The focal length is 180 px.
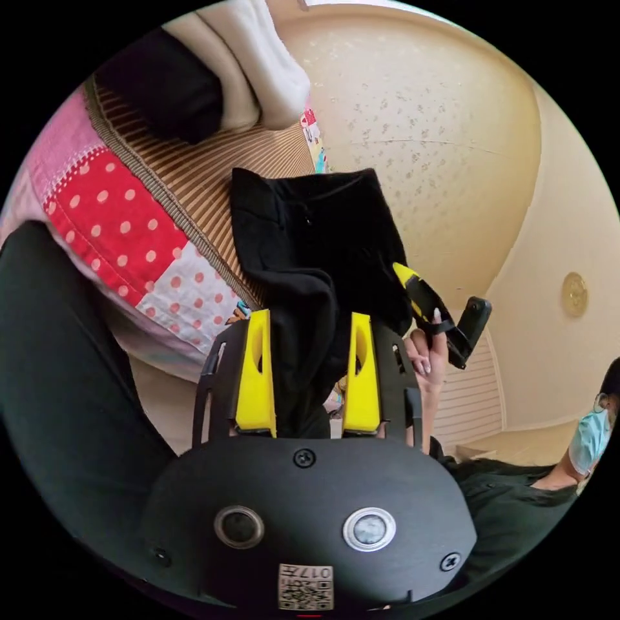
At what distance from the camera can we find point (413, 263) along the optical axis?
97.02 inches

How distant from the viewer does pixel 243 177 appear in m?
0.220

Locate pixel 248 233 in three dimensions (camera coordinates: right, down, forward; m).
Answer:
(-0.098, -0.125, 0.249)

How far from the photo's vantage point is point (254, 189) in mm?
234

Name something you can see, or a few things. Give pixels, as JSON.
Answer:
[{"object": "black pants", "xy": [310, 258]}, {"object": "bed", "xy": [129, 213]}]

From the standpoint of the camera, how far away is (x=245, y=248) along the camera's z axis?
0.818 ft

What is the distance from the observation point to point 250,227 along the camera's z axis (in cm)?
24.7

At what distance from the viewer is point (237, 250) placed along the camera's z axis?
0.801 feet

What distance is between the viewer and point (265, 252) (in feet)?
0.890

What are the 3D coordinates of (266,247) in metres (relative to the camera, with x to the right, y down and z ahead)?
(-0.076, -0.110, 0.271)

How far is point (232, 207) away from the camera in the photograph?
23.0 cm
